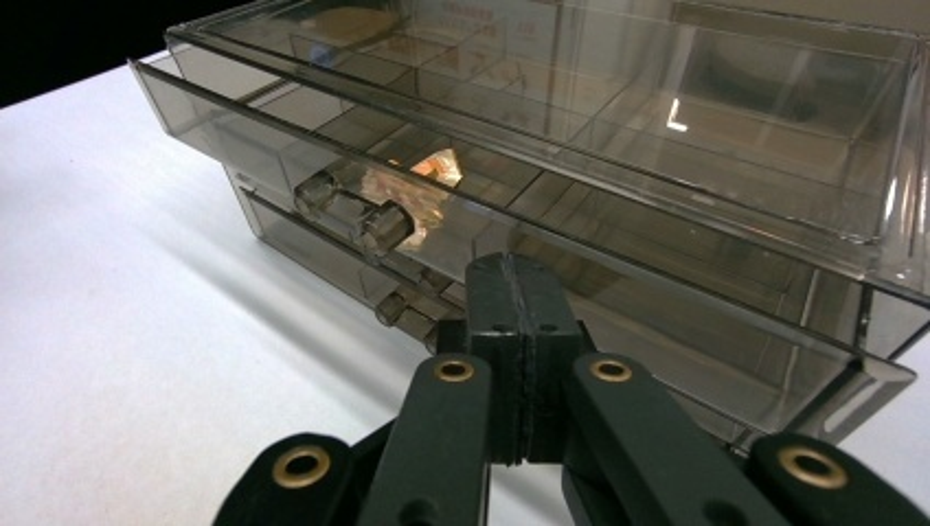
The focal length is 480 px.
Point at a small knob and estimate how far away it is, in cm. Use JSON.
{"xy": [367, 220], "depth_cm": 11.9}
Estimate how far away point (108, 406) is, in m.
0.184
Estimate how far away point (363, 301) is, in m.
0.213
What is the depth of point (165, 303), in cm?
22.1
